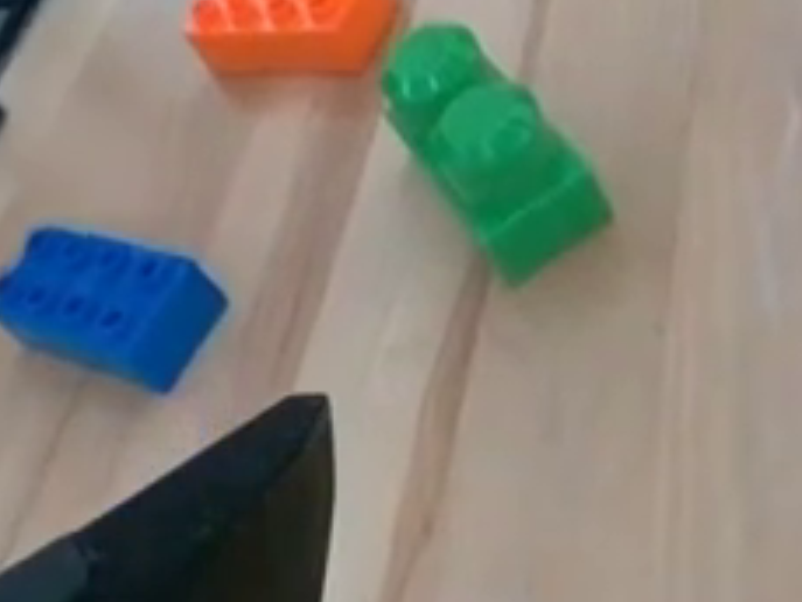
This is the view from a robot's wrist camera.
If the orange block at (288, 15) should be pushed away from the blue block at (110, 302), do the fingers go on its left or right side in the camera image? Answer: Left.
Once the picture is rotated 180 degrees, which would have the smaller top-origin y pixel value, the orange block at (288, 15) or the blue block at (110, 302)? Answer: The blue block.
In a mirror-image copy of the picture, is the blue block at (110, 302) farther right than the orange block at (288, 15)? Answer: Yes.
